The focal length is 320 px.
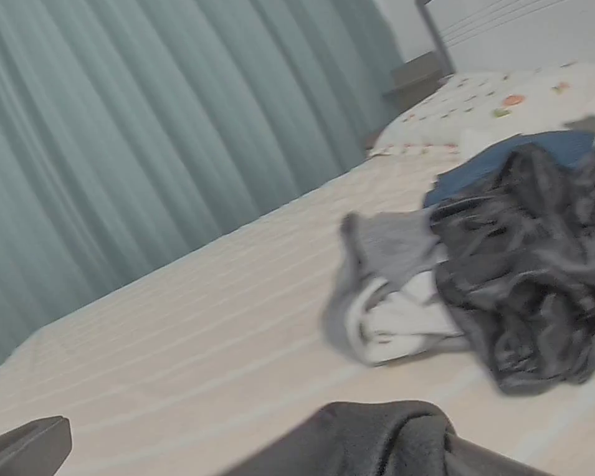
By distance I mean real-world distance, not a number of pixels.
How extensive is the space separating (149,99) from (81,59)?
15.43 inches

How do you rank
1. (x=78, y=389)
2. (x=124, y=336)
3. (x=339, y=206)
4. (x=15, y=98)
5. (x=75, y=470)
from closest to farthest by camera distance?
(x=75, y=470) → (x=78, y=389) → (x=124, y=336) → (x=339, y=206) → (x=15, y=98)

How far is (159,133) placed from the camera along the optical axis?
1.299 m

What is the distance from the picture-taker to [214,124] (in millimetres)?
1339

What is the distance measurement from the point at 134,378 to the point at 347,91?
1449 millimetres

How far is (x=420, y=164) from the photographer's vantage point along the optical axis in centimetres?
78.0

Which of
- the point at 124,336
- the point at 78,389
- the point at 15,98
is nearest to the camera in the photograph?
the point at 78,389

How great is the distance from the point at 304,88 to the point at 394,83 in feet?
1.396

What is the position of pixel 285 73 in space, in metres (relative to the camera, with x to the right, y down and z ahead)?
(-0.028, -0.712, 1.346)

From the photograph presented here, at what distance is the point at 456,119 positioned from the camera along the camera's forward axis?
71.8cm

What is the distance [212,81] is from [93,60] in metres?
0.567

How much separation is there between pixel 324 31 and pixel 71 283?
1.745 m

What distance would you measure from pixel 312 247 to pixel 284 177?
857 millimetres

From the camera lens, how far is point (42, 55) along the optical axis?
3.566ft

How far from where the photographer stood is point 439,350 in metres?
0.277

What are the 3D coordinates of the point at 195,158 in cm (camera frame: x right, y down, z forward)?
(-43.5, -35.6, 135.7)

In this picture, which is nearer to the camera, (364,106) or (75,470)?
(75,470)

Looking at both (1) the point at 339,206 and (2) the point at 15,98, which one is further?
(2) the point at 15,98

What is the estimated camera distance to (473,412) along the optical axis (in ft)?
0.694

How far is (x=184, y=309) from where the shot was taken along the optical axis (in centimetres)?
62.3

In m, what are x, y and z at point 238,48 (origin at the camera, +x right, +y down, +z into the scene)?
(-0.217, -0.821, 1.281)

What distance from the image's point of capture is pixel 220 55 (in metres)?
1.273

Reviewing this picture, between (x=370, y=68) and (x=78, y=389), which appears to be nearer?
(x=78, y=389)
